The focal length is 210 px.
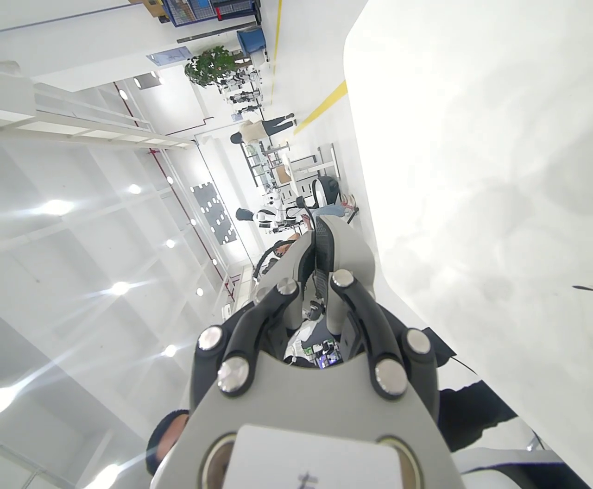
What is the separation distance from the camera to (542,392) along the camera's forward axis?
0.24m

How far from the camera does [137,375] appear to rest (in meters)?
3.61

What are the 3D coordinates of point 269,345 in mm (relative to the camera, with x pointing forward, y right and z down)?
(75, -16, 43)

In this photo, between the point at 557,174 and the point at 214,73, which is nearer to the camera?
the point at 557,174

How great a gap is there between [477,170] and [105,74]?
606.1cm

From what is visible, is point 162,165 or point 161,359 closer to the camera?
point 161,359

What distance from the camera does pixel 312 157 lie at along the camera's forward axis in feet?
11.83

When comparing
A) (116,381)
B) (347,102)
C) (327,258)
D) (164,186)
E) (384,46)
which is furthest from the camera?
(164,186)

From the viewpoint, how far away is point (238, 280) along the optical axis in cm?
688.4

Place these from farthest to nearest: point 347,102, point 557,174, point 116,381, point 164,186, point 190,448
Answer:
point 164,186
point 116,381
point 347,102
point 557,174
point 190,448

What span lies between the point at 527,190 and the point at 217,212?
7.37 m

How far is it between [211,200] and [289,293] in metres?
7.42

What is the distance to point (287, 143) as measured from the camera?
17.224ft

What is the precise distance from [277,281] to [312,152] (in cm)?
387.1

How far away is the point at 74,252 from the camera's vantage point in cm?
338.6

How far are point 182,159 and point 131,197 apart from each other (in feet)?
7.39

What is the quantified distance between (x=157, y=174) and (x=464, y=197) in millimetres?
7444

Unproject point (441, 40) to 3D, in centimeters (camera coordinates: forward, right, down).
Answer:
(21.5, 13.3, -19.7)

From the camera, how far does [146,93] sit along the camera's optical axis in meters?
5.44

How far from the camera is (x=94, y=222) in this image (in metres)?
3.80

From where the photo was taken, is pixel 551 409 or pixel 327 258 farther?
pixel 551 409

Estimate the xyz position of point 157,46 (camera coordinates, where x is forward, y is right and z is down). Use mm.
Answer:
(3642, -2764, -3227)

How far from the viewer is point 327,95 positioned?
222.2cm
